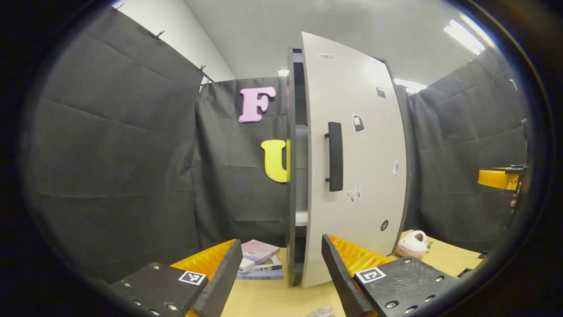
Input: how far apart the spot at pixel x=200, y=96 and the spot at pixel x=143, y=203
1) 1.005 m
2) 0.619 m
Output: 1
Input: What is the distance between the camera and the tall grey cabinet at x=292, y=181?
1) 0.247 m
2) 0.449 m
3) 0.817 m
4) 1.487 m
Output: 2
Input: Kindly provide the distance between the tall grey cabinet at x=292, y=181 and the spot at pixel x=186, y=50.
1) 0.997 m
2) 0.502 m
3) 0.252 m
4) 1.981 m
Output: 4
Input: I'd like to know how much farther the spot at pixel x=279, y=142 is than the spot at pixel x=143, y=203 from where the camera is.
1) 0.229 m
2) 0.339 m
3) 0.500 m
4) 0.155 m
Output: 3
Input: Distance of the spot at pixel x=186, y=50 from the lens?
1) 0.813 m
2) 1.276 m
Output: 2
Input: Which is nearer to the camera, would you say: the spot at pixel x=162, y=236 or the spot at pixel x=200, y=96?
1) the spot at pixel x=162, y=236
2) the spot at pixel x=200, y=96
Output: 1
